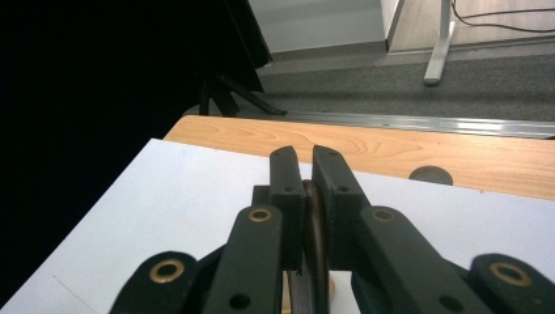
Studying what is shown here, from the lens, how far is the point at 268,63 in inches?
78.51

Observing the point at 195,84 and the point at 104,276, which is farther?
the point at 195,84

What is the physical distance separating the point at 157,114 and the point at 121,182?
0.87 meters

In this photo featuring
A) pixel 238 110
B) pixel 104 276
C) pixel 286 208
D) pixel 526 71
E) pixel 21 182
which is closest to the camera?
pixel 286 208

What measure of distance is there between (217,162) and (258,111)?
1.20 metres

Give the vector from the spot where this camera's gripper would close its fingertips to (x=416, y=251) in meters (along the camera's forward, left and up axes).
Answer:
(-0.054, -0.020, -0.013)

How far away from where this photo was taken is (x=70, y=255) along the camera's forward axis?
0.47 m

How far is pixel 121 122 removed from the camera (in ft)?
3.93

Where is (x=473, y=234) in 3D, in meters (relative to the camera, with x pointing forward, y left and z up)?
(0.281, -0.195, -0.078)

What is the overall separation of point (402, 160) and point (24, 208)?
1177 mm

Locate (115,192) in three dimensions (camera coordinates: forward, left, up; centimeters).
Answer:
(54.4, 31.0, -7.0)

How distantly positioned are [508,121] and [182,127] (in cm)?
114.7

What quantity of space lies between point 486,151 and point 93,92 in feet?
4.07

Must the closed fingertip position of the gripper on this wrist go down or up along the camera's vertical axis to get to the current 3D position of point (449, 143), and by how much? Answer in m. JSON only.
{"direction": "up", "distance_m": 0.024}

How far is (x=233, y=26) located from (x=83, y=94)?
2.479 ft

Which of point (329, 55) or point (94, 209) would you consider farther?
point (329, 55)

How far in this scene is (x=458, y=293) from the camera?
4.8 centimetres

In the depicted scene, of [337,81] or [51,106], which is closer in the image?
[51,106]

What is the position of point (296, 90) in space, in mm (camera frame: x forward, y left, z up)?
(1667, -114, 384)

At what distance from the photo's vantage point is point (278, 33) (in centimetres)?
183.2

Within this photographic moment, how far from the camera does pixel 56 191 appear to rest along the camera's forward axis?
1024mm

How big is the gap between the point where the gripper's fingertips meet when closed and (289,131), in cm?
40.4

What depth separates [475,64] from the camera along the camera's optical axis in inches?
51.34

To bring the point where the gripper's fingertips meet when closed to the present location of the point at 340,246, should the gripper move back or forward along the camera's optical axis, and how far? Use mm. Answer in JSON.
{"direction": "back", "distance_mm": 32}

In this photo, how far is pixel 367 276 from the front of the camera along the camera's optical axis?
0.231 ft

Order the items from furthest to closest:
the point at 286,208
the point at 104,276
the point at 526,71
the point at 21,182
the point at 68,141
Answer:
the point at 526,71
the point at 68,141
the point at 21,182
the point at 104,276
the point at 286,208

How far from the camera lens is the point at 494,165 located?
33.8cm
